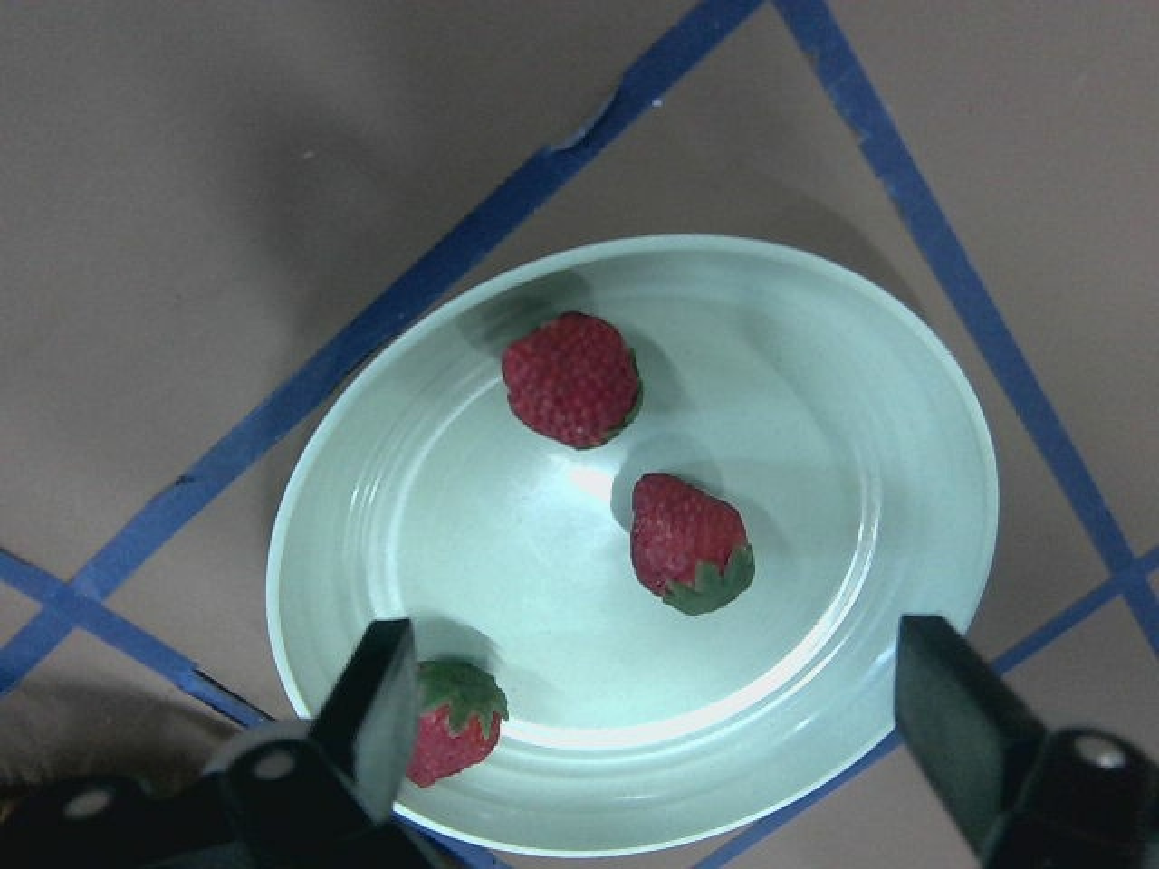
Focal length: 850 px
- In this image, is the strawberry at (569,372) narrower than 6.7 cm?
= Yes.
